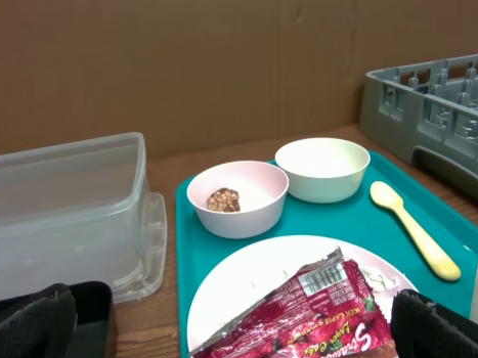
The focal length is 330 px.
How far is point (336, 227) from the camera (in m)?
0.37
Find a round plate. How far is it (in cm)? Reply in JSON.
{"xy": [257, 269], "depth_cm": 30.8}
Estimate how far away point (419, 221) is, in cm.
36.3
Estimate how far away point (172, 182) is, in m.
0.51
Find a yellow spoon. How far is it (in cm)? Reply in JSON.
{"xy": [387, 198], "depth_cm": 38.8}
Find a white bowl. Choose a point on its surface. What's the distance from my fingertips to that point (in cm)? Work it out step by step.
Where the fingertips would meet: pixel (231, 302), depth ~ 9.5 cm
White bowl: pixel (322, 163), depth ~ 47.5 cm
Ahead = object depth - fingertip depth = 47.5 - 9.5 = 38.0 cm
Right of the fingertips ~ 12.7 cm
Down from the fingertips ~ -6.4 cm
Total distance = sqrt(ahead**2 + right**2 + down**2) = sqrt(38.0**2 + 12.7**2 + (-6.4)**2) = 40.6 cm
